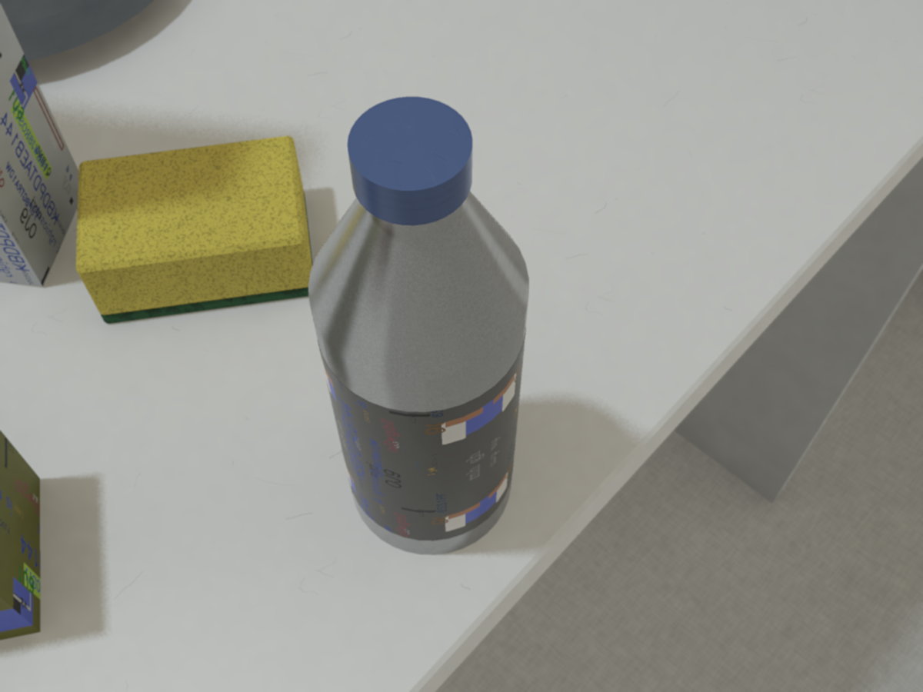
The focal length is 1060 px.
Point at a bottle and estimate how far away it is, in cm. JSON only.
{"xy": [421, 332], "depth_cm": 27.8}
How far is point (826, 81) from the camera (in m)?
0.530
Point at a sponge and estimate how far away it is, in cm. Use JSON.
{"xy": [193, 229], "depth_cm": 43.1}
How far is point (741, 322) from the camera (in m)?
0.455
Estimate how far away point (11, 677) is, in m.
0.377
